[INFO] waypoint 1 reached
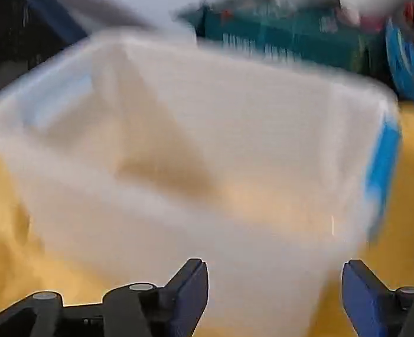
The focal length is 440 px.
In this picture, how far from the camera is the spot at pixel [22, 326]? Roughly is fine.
That's 0.08 metres.
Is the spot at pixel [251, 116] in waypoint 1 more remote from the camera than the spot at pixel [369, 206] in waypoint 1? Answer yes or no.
Yes.
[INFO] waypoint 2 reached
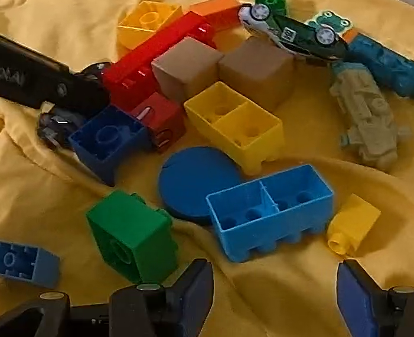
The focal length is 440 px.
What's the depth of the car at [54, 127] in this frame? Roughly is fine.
Its depth is about 0.23 metres.
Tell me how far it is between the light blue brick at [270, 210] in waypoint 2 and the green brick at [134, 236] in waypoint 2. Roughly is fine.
About 0.06 metres apart.
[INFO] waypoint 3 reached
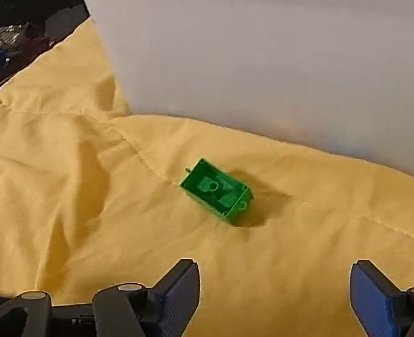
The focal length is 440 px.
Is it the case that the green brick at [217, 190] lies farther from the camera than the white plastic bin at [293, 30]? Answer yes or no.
Yes.
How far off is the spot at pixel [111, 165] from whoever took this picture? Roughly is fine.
It's about 0.30 metres away.
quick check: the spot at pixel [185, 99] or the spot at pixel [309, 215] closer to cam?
Pretty sure it's the spot at pixel [309, 215].
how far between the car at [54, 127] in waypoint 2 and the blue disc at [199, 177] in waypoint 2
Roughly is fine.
Roughly 0.09 metres in a straight line.
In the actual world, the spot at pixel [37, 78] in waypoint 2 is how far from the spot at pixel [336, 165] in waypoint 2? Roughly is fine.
It comes to 0.14 metres.
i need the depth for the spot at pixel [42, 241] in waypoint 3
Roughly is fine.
About 0.26 metres from the camera.
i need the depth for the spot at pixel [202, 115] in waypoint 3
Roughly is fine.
0.30 metres.
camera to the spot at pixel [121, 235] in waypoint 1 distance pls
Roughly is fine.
Looks like 0.27 metres.
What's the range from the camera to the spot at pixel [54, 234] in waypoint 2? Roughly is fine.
0.20 metres from the camera.
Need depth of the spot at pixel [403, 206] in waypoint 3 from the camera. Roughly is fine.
Depth: 0.23 metres.
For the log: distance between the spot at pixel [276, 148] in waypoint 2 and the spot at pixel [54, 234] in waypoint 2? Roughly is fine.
Best guess: 0.11 metres.
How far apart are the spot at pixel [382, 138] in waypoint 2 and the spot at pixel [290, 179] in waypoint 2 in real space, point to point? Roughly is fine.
~0.05 metres
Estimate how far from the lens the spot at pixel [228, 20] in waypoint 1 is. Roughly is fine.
Maybe 0.63 metres.
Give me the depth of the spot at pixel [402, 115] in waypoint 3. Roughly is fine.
It's 0.22 metres away.
